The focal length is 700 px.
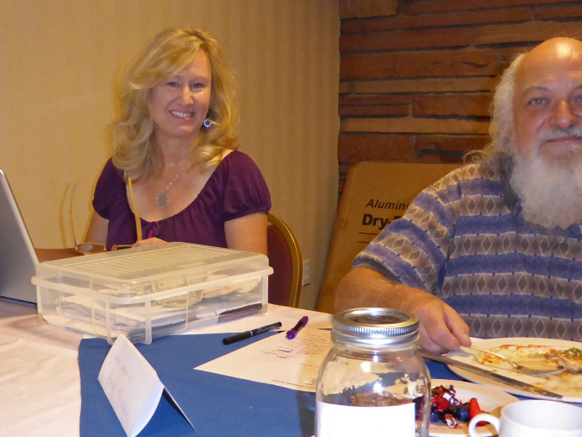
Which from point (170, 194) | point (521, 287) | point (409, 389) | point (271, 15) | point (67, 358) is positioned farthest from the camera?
point (271, 15)

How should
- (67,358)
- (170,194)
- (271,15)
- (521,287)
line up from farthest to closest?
(271,15), (170,194), (521,287), (67,358)

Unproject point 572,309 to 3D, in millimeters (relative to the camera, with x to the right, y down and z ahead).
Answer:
(646, 209, 1604)

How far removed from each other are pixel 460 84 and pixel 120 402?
9.05 feet

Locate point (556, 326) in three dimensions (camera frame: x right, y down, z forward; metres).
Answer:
(0.61, 0.25, 1.61)

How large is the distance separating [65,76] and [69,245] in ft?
1.96

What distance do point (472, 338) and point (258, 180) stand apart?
40.8 inches

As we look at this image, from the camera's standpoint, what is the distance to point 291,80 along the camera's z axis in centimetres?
341

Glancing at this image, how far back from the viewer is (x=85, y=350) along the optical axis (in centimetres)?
112

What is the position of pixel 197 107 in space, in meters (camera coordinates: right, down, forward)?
(-0.29, -0.35, 2.17)

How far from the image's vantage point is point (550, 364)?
41.1 inches

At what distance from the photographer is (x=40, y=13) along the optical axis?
229 cm

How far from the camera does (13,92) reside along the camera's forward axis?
224 cm

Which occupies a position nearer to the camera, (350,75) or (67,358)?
(67,358)

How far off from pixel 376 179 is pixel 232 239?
1613mm

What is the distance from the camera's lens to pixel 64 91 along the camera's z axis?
2.39 metres

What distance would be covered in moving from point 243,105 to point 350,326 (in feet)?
8.74

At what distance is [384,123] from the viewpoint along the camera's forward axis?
140 inches

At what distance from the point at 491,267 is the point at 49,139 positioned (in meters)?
1.53

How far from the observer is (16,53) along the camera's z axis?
224 centimetres

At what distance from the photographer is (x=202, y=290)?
1.27 m

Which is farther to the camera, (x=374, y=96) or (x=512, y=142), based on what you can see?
(x=374, y=96)
